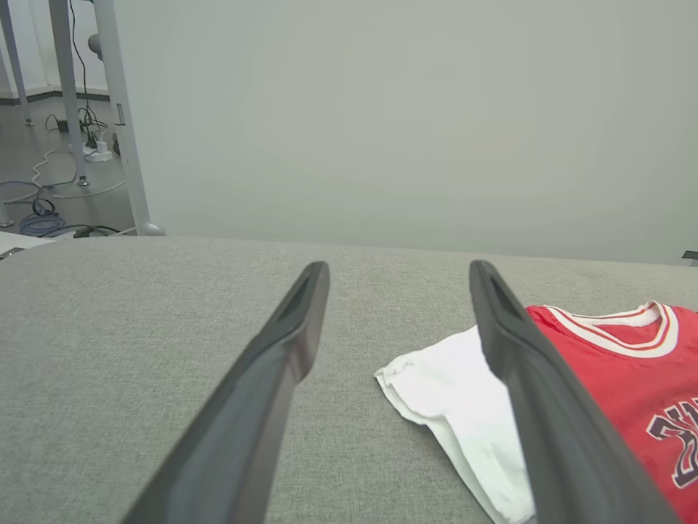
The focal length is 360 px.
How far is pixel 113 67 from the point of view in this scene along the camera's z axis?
0.554 metres

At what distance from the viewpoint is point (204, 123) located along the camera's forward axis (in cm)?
59.7

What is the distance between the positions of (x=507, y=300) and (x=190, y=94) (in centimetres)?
63.3

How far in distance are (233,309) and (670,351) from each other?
411 mm

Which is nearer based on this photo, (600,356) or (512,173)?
(600,356)

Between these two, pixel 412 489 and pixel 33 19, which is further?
pixel 33 19

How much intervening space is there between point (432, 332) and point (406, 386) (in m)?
0.072

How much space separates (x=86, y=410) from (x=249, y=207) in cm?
48.7

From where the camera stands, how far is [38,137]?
1867mm

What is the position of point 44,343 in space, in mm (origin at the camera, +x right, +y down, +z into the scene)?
(-230, 61, 283)

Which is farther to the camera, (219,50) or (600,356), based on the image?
(219,50)

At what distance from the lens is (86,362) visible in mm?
267

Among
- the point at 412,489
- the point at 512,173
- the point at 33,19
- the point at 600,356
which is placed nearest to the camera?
the point at 412,489

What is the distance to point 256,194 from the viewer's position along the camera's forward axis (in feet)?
2.183

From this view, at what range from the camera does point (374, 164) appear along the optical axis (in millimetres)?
630

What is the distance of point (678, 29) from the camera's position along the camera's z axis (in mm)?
493

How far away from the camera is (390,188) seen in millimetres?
654

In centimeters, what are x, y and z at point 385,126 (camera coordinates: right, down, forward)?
(6.3, -23.2, 59.3)

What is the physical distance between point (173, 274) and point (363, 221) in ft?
1.296

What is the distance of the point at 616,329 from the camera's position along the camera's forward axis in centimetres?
32.7

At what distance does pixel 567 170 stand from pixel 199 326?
667 millimetres

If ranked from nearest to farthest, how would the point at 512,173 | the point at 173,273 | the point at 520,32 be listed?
the point at 173,273, the point at 520,32, the point at 512,173

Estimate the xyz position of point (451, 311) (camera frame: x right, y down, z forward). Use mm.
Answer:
(101, 48, 341)
